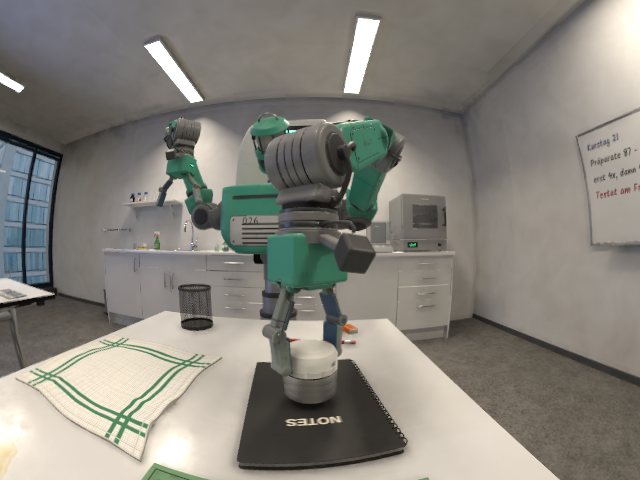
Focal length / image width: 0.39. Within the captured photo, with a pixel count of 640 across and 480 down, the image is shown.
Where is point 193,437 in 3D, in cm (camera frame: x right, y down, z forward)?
(-12.5, 19.6, 16.8)

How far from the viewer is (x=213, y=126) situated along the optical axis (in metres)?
2.82

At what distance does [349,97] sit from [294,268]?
3.26 metres

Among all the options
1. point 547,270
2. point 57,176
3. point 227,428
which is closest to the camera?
point 227,428

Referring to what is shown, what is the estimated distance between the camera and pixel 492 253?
2.50m

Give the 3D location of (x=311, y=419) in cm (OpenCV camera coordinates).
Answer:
(-0.9, 18.5, 21.0)

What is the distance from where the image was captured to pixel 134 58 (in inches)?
62.18

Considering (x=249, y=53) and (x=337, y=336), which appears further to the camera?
(x=249, y=53)

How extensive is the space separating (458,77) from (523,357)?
296.1 cm

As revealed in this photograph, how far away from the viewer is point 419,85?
2432mm

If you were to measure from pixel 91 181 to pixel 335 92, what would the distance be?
4.03 metres

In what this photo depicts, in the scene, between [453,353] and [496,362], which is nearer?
[496,362]

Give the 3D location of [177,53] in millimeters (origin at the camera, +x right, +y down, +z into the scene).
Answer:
(-1449, -1897, 1725)

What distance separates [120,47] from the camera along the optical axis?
1.34 metres

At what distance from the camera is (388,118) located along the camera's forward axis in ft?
9.43

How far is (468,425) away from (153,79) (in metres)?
3.50

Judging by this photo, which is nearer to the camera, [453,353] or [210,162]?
[453,353]

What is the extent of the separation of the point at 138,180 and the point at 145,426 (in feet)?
12.07

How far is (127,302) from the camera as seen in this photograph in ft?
7.06

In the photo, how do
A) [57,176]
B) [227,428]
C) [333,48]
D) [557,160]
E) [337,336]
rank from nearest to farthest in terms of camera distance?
[227,428]
[337,336]
[557,160]
[333,48]
[57,176]

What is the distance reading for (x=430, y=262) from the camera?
2.24 metres

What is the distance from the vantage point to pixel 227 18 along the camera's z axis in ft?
4.68

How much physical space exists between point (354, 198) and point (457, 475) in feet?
2.29
